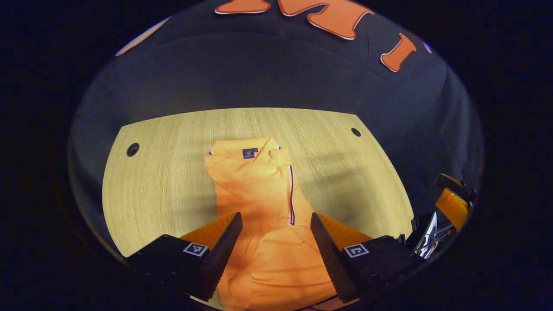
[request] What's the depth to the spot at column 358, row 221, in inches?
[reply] 11.0 inches
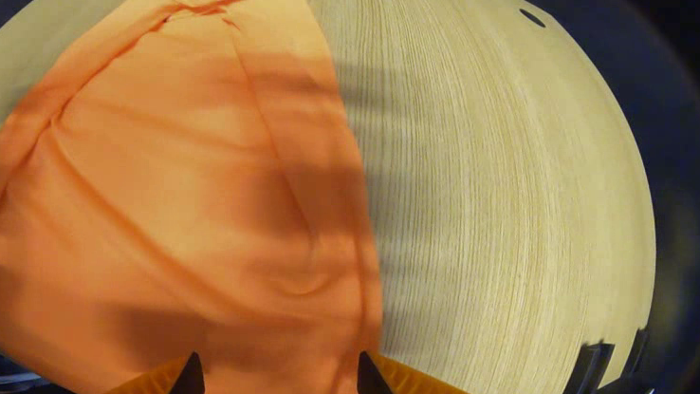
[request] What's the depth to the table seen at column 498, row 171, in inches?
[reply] 8.1 inches
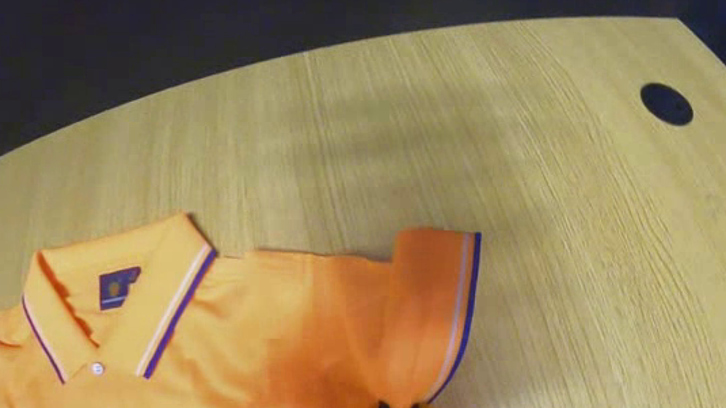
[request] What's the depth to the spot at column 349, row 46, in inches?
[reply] 15.6 inches
